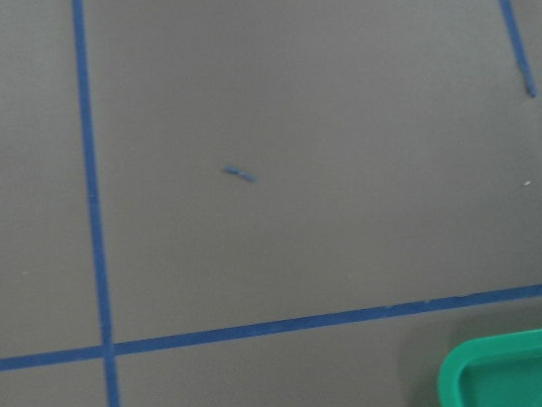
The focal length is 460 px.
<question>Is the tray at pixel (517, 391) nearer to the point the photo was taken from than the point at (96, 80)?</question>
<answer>yes</answer>
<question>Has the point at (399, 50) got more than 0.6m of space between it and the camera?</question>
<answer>no</answer>
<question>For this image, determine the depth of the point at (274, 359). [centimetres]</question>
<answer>38.5cm</answer>
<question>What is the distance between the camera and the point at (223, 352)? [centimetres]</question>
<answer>38.7cm</answer>
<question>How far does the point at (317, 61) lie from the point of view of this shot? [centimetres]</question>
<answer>42.8cm</answer>
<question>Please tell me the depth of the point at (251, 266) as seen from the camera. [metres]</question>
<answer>0.398m</answer>
